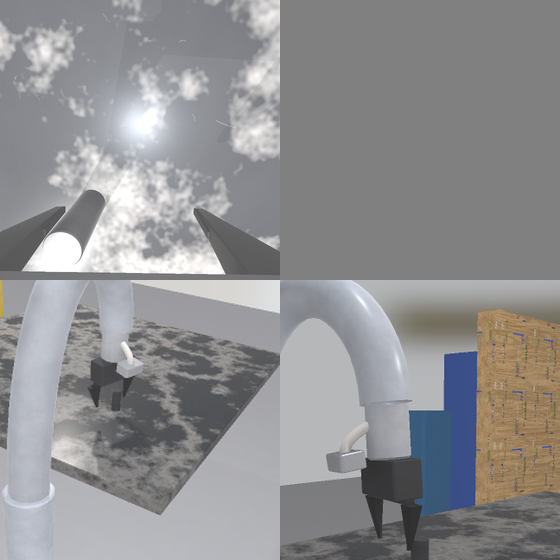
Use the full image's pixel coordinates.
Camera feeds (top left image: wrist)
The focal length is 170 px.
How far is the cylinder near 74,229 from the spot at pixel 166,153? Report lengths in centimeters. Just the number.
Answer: 8.5
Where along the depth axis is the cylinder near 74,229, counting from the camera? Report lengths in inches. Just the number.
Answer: 4.0
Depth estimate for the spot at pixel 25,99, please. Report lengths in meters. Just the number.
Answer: 0.141
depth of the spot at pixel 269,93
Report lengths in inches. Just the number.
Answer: 5.1
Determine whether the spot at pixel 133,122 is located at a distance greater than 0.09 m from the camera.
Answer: yes
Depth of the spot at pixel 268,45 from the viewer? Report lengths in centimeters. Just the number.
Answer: 12.5
